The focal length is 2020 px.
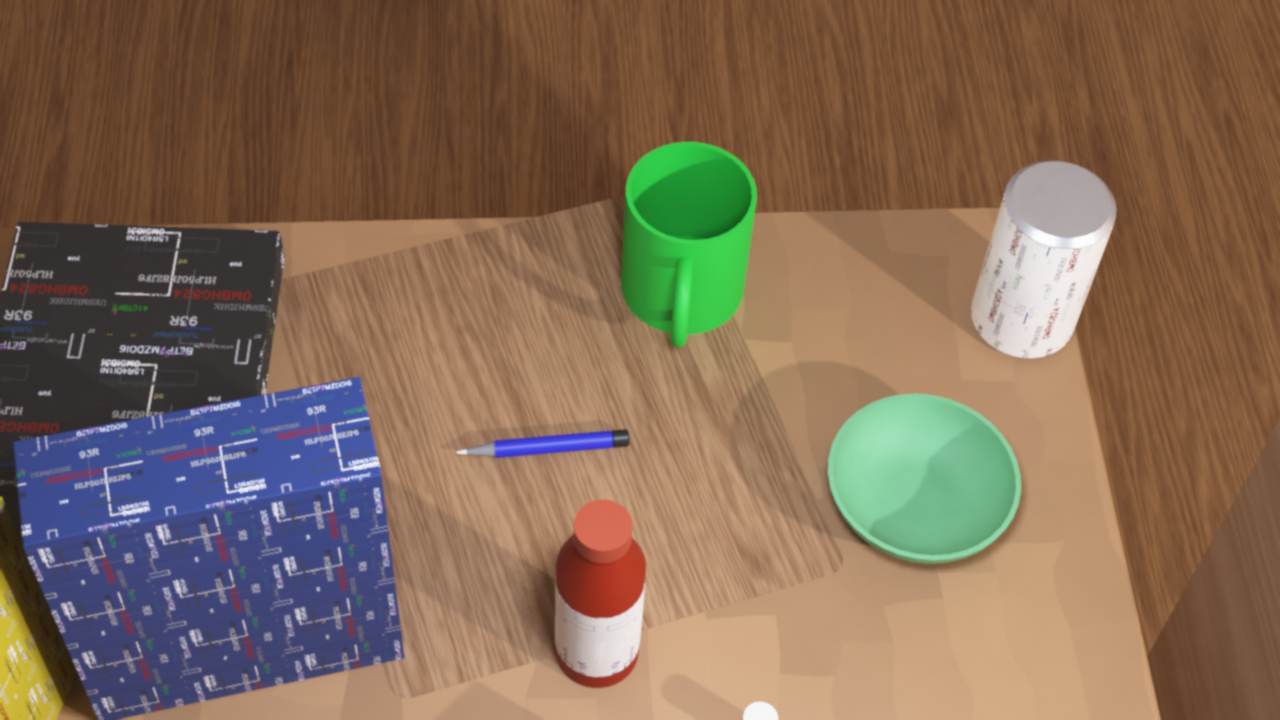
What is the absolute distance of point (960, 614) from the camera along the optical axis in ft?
3.841

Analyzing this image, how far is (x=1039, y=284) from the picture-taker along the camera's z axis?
1.207 m

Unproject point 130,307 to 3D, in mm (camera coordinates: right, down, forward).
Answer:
(-311, -32, 1236)

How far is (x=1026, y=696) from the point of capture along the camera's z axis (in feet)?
3.751

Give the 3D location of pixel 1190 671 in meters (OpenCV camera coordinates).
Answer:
(0.500, 0.283, 1.838)

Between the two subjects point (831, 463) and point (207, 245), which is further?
point (207, 245)

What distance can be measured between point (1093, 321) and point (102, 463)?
1.695 m

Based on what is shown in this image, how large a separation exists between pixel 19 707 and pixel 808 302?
53.8 cm

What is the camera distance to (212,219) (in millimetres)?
2492

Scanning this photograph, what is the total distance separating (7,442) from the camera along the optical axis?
117.8 centimetres

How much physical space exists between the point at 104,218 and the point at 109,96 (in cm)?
20.0

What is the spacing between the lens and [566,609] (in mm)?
1073

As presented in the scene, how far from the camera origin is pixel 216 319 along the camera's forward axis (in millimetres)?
1233

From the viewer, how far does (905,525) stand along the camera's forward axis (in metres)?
1.198

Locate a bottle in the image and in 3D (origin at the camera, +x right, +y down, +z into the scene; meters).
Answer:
(599, 597), at (-0.021, 0.123, 1.050)

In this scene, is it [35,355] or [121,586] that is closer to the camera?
[121,586]

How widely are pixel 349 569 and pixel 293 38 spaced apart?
1.737 metres

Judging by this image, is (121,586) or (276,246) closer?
(121,586)

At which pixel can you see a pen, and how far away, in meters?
[551, 444], 1.213 meters
